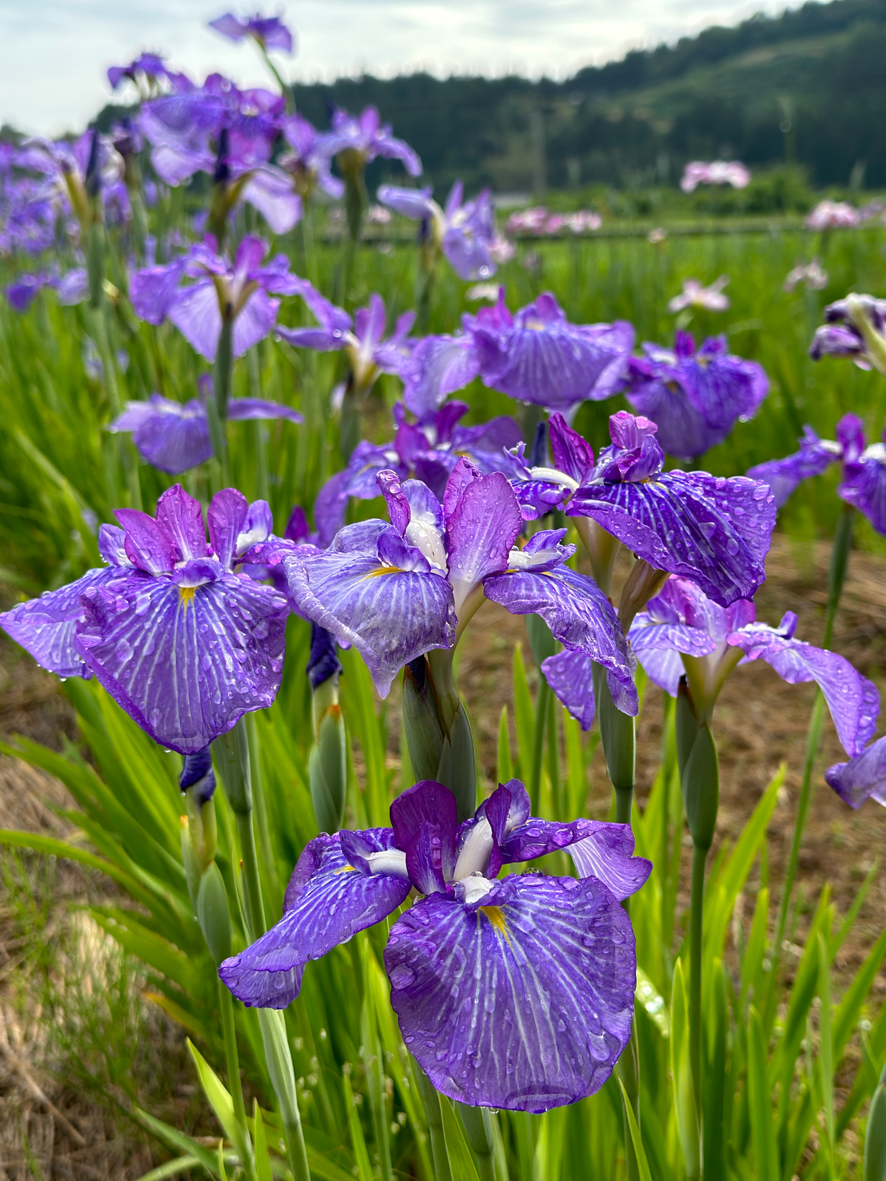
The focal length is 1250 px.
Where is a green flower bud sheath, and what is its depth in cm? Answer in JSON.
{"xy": [439, 728], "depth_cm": 42.3}
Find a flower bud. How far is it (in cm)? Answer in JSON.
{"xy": [697, 770], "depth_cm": 53.6}
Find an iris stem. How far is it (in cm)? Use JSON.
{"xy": [816, 720], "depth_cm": 74.9}
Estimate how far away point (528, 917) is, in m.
0.389
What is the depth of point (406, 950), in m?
0.381
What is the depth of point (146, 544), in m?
0.484
